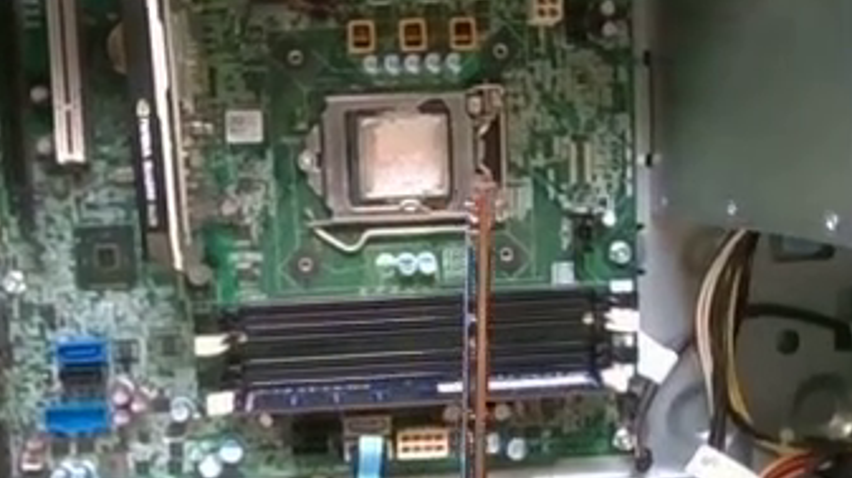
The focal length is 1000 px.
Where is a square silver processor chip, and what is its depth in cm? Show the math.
Location: (403, 147)
Edges: (352, 159), (448, 153)
Size in the image = √((448 - 352)² + (159 - 153)²) = 96 px
True size ≈ 3.5 cm
Distance from the camera = focal length · true size / size in the image = 1000 · 3.5 / 96 = 36.5 cm
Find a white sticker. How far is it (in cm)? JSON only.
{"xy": [711, 466], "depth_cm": 36.5}
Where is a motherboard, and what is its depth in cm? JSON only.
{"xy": [251, 67], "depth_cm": 36.2}
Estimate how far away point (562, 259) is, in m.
0.38
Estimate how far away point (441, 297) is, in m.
0.37
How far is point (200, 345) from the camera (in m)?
0.35
